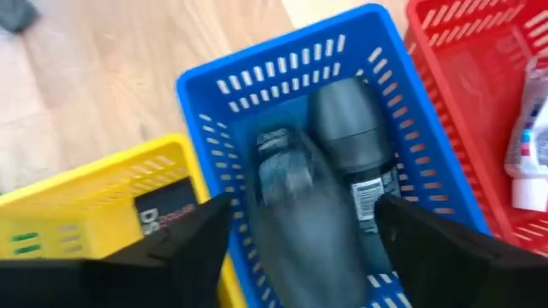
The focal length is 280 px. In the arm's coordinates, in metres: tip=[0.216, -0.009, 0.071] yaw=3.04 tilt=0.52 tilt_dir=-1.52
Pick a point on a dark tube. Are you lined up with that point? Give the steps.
Dark tube: at (300, 215)
Where the gripper would land: (302, 202)
Error right in the image ~ -0.001 m
Error up in the image ~ -0.006 m
Image right, in the arm's axes = (cos(yaw), sin(yaw)) = (cos(3.04), sin(3.04)) = (-0.995, 0.101)
Image up, in the arm's axes = (-sin(yaw), cos(yaw)) = (-0.101, -0.995)
Move = error right * image right + error up * image up = -0.001 * (-0.995, 0.101) + (-0.006) * (-0.101, -0.995) = (0.002, 0.006) m
Goal = tip + move = (0.216, -0.009) + (0.002, 0.006) = (0.218, -0.003) m
Length of the move = sqrt(0.002**2 + 0.006**2) = 0.006 m
Lined up (within 0.02 m)? 0.006 < 0.02, so yes
